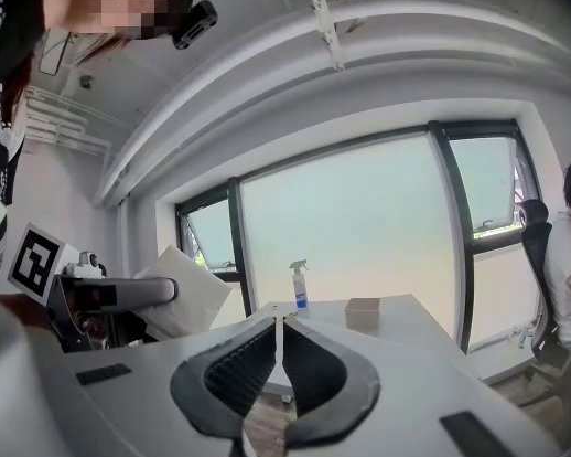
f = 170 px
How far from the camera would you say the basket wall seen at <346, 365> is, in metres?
I can't tell, because I don't see any basket wall.
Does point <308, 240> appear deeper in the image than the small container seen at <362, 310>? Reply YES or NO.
YES
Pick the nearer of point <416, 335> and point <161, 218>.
Pretty sure it's point <416, 335>.
